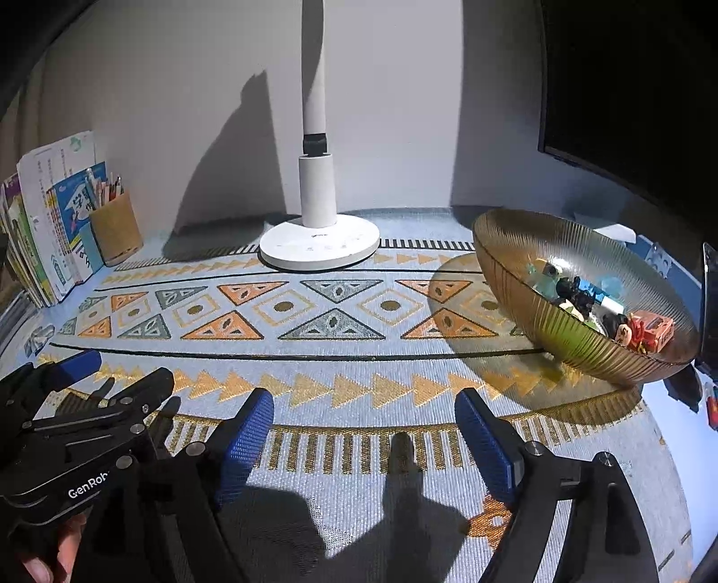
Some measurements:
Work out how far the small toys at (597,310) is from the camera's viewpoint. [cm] 21.5cm
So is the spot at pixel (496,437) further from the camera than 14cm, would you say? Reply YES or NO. NO
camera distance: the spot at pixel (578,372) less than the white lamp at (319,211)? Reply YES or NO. YES
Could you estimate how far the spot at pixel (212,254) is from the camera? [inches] 13.8in
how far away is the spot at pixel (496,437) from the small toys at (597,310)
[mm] 252mm
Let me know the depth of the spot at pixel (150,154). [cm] 32.3cm
